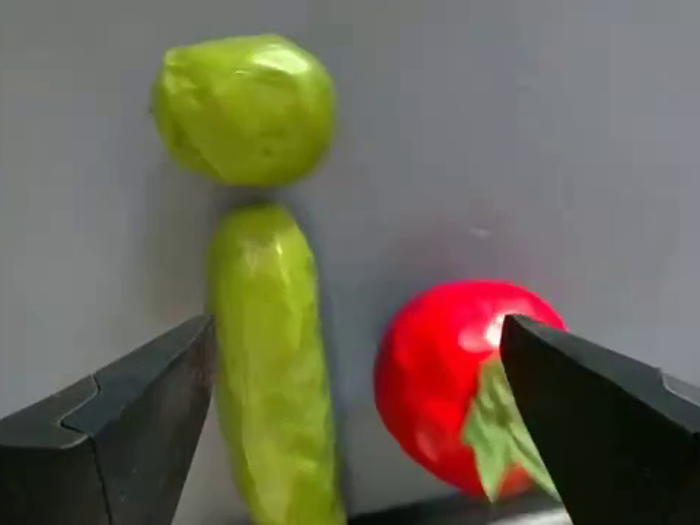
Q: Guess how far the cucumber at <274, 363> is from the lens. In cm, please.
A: 15.0 cm
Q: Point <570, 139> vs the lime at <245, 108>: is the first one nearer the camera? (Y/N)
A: N
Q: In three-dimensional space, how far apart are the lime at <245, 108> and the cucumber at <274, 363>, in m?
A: 0.077 m
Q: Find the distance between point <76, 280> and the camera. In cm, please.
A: 17.2 cm
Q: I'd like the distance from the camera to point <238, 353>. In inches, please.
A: 5.9 in
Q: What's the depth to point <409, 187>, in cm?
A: 17.5 cm
